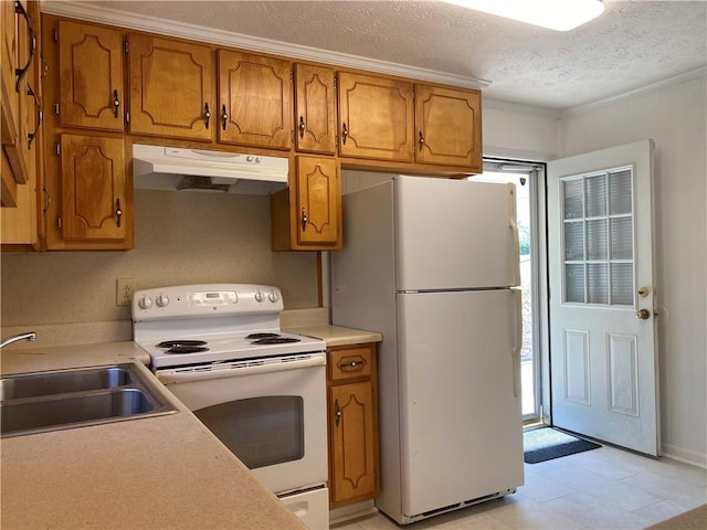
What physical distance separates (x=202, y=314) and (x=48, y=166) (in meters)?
0.94

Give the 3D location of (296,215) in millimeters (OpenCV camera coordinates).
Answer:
(-287, -248, 2646)

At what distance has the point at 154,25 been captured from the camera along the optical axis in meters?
2.31

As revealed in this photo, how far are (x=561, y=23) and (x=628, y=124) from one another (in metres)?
1.52

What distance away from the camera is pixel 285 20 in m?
2.34

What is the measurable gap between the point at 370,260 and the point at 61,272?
4.86ft

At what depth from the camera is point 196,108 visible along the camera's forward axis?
2396 millimetres

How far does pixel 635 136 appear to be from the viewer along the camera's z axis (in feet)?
11.4

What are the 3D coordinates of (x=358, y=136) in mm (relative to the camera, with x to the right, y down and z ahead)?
(26, -680, 2770)

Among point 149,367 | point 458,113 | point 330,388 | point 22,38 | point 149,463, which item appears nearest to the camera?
point 149,463

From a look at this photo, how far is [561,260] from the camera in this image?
12.5 feet

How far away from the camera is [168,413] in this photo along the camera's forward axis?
3.96ft

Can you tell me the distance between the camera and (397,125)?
9.40ft

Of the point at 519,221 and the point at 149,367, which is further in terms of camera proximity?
the point at 519,221

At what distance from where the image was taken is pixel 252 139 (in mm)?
2514

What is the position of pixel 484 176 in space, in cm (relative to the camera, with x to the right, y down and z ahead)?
(96, -65, 386)

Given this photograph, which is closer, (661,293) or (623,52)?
(623,52)

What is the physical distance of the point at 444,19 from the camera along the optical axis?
2.35 m

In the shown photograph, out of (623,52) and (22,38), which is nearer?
(22,38)

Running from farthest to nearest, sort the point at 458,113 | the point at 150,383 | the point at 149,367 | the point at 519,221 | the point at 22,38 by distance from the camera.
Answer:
the point at 519,221 > the point at 458,113 > the point at 149,367 > the point at 150,383 > the point at 22,38

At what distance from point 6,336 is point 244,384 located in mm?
1108

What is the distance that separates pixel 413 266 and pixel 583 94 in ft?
6.54

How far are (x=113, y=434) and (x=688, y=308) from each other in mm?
3285
